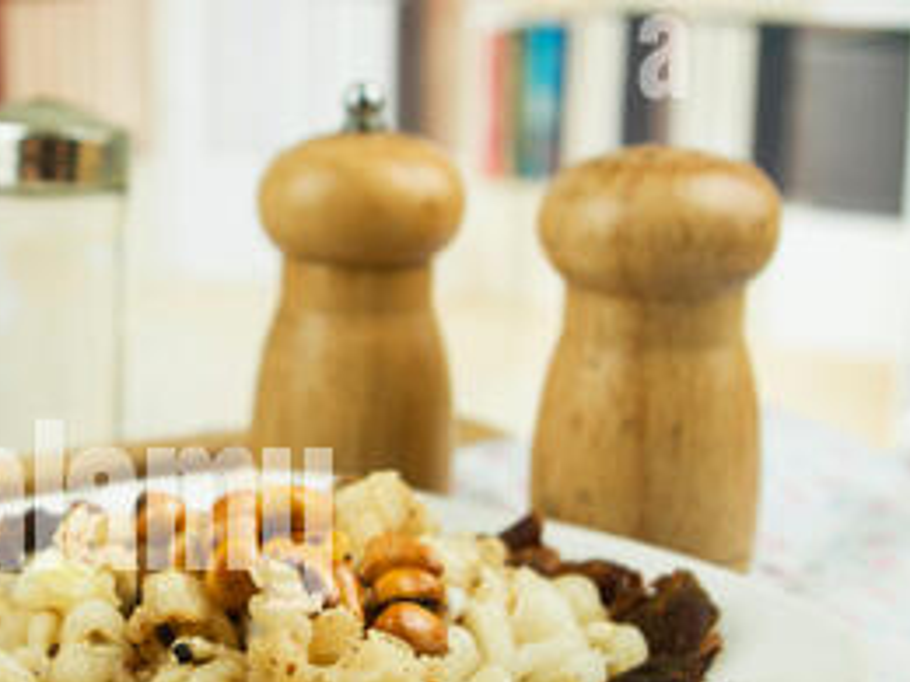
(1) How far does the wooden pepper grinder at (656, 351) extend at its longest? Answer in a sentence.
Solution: At full length, the wooden pepper grinder at (656, 351) measures close to 10.1 cm.
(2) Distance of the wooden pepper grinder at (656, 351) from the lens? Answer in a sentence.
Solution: Relative to the camera, the wooden pepper grinder at (656, 351) sits at a depth of 66.1 cm.
